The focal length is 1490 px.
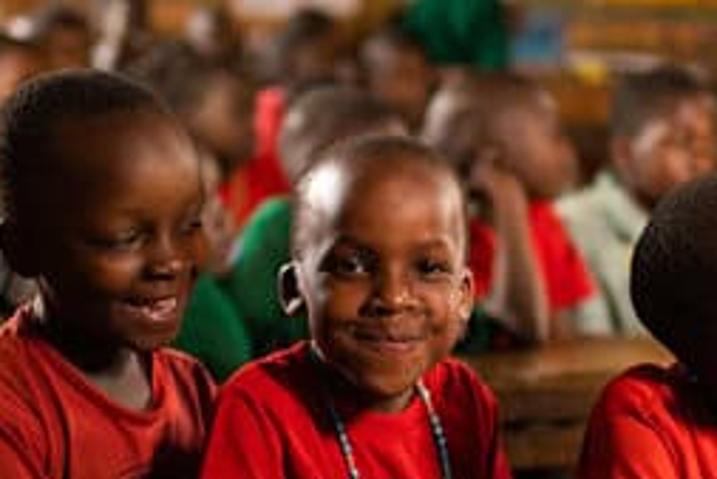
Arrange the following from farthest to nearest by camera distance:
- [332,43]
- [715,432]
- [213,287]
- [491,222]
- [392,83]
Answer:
[332,43] → [392,83] → [491,222] → [213,287] → [715,432]

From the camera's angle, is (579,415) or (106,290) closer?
(106,290)

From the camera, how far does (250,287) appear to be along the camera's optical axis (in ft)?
9.51

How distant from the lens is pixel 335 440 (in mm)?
1721

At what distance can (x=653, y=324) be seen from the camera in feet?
5.52

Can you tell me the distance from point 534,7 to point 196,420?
299 inches

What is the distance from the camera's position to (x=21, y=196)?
1.77 metres

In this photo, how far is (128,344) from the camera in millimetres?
1736

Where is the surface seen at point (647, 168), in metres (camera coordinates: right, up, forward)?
(0.73, 0.18, 3.74)

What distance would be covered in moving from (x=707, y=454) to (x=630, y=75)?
2.71 m

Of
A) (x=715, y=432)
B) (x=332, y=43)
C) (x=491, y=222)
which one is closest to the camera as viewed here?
(x=715, y=432)

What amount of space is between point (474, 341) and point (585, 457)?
1594mm

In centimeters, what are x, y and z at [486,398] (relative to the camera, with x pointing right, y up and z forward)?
(16, -20, 186)

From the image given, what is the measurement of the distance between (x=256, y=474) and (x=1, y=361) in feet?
1.05

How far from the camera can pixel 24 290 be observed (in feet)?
9.67

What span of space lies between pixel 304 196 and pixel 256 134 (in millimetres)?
2968

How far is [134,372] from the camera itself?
180 centimetres

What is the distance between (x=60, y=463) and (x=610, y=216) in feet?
7.71

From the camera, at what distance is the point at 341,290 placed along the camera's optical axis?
5.76 feet

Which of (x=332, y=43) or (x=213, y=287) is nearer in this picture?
(x=213, y=287)

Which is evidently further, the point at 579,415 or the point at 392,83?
the point at 392,83

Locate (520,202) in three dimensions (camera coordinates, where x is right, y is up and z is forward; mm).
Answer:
(362, 82, 3336)

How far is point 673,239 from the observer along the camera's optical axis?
165 centimetres
